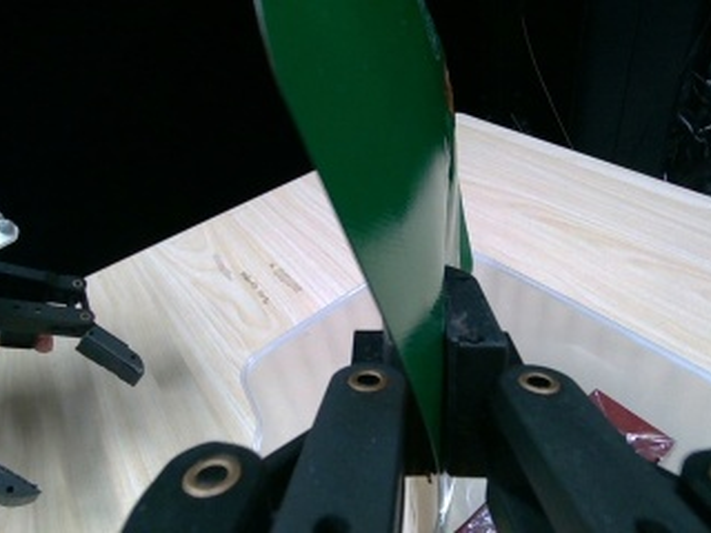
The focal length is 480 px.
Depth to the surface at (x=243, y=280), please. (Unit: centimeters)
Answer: 40.9 cm
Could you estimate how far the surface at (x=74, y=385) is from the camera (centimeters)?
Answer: 35.1 cm
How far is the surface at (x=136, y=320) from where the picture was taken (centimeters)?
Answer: 39.4 cm
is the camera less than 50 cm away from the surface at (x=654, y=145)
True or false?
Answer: False
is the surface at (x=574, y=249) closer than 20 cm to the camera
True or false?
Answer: False
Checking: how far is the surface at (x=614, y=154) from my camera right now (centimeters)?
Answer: 124.6 cm
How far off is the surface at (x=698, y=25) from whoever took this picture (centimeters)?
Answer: 103.0 cm
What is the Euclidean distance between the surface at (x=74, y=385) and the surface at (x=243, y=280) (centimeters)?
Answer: 14.1 cm
